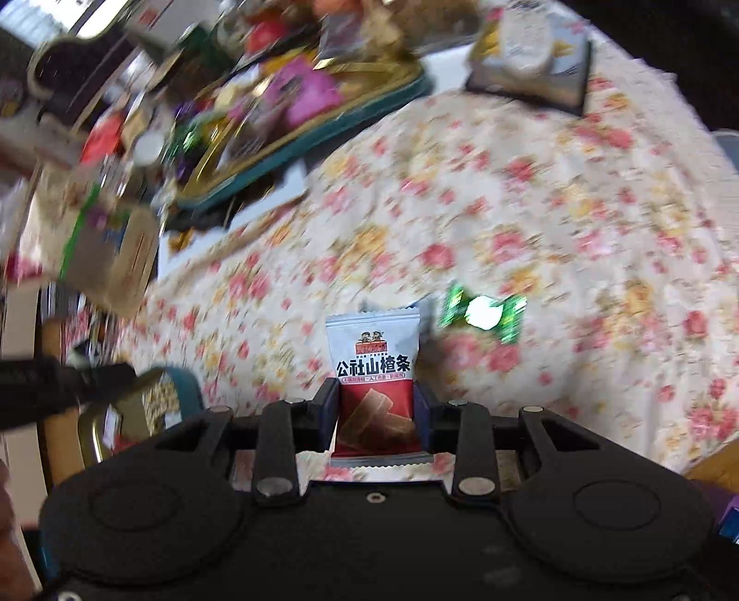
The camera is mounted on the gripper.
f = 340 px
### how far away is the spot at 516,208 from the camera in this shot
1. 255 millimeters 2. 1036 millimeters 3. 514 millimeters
1.

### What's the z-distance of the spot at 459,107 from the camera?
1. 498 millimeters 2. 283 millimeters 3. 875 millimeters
2.

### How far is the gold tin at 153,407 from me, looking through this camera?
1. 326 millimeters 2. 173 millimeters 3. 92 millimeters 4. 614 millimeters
1.

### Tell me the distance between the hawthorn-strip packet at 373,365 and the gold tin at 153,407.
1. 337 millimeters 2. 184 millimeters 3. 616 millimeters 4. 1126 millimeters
1.

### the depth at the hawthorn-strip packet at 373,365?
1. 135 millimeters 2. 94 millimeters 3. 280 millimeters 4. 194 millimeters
1.

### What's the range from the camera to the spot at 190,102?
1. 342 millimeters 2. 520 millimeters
1.

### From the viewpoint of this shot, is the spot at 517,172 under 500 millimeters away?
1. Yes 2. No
1.

